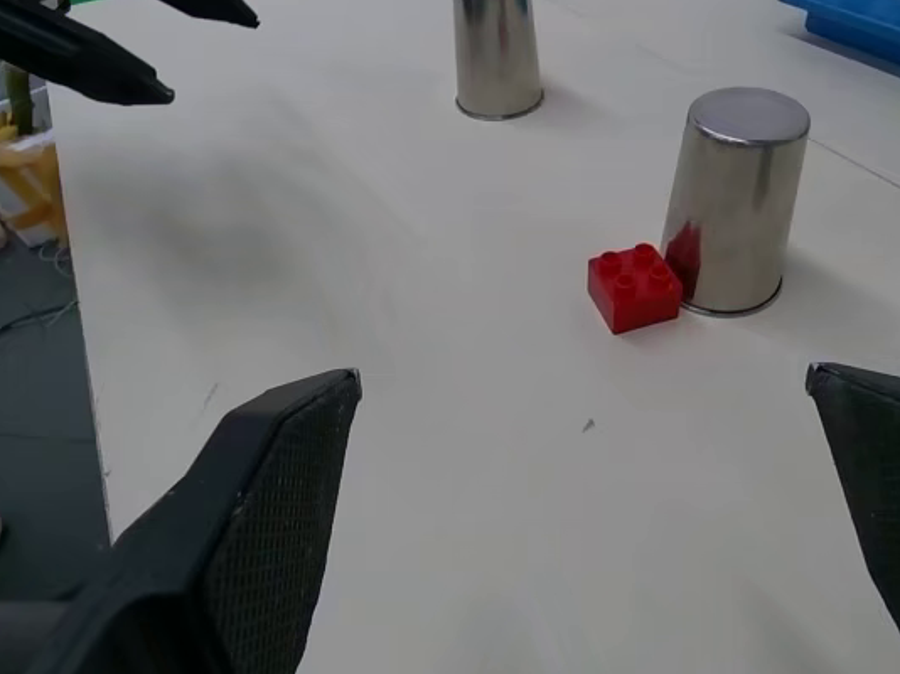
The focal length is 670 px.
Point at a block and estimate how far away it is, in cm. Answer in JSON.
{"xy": [634, 290], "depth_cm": 26.7}
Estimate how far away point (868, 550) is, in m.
0.09
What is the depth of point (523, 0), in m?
0.38
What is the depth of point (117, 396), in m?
0.27
